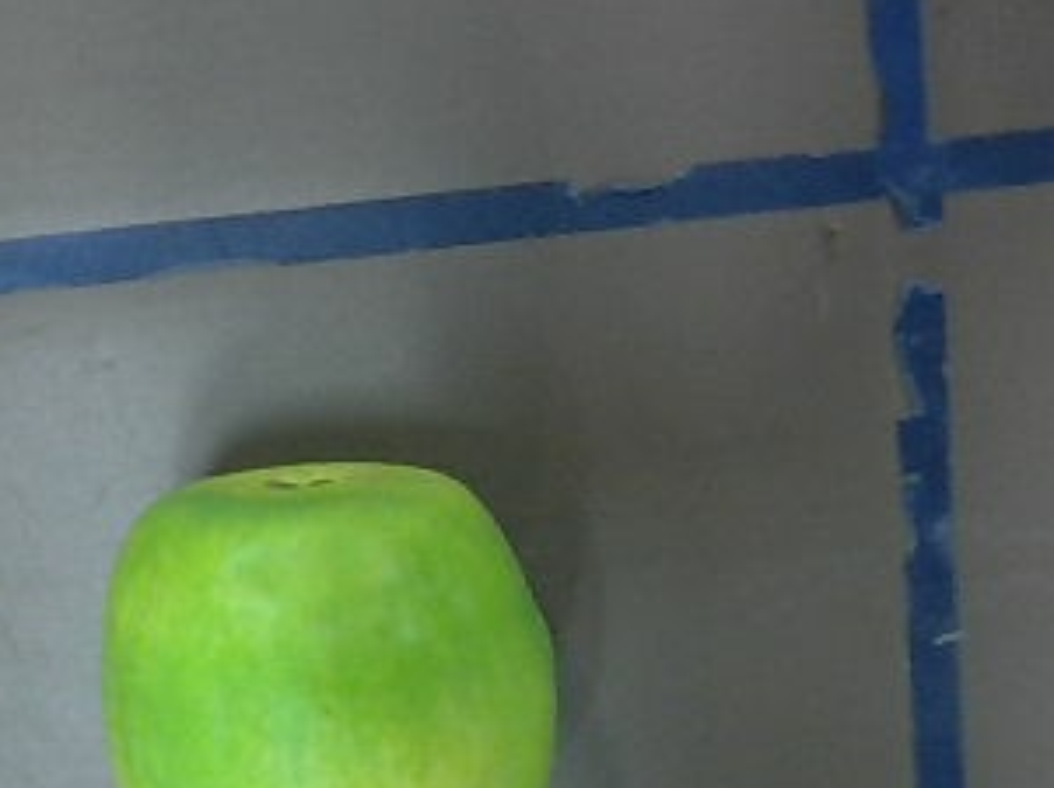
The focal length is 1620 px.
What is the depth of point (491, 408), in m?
0.315
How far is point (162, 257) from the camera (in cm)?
30.8
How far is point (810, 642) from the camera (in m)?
0.325
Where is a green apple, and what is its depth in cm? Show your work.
Position in the image: (323, 632)
Edge pixels: (105, 707), (551, 662)
Size in the image = √((551 - 105)² + (707 - 662)²) = 448 px
Physical size ≈ 7.5 cm
Distance from the camera = focal length × physical size / size in the image = 1620 × 7.5 / 448 = 27.1 cm
